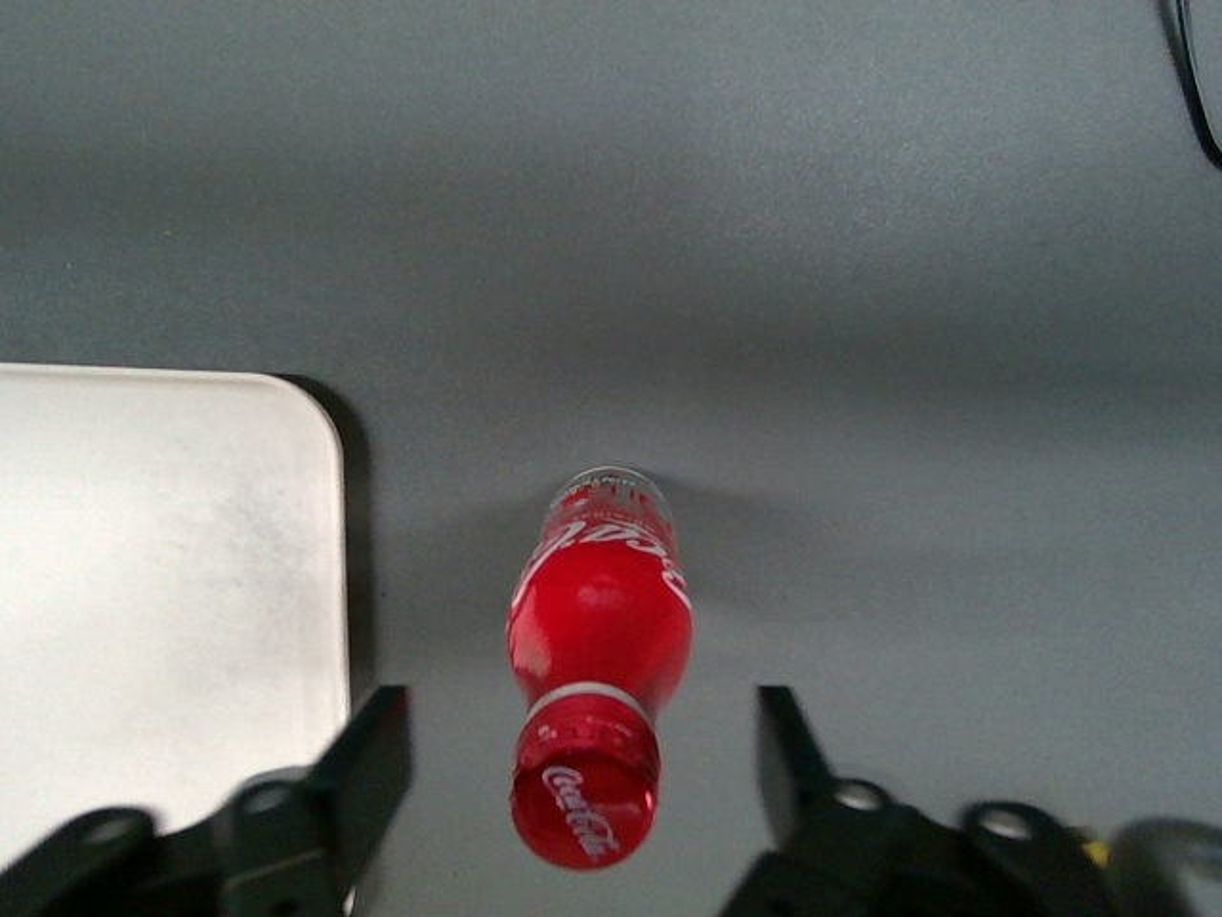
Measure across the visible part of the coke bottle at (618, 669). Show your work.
Real span ~ 4.2 cm
Edges: (512, 669), (684, 669)
Span in the image = 684 - 512 = 172 px
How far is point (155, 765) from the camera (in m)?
0.319
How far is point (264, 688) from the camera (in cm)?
31.4
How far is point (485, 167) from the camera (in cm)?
28.1
